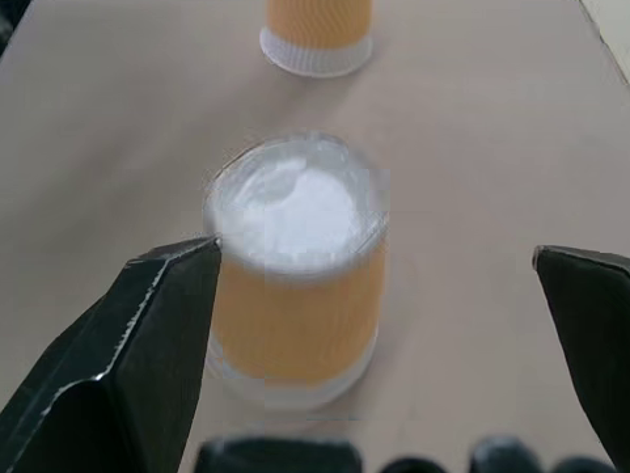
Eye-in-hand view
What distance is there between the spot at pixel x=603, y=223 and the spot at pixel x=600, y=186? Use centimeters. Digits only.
2.7
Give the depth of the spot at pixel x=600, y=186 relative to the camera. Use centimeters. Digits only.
27.2
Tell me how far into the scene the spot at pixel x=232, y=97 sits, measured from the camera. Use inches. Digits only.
11.5
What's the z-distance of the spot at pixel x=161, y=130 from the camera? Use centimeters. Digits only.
27.4
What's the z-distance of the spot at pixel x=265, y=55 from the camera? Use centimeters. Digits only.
31.7
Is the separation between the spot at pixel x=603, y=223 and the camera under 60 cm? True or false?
true
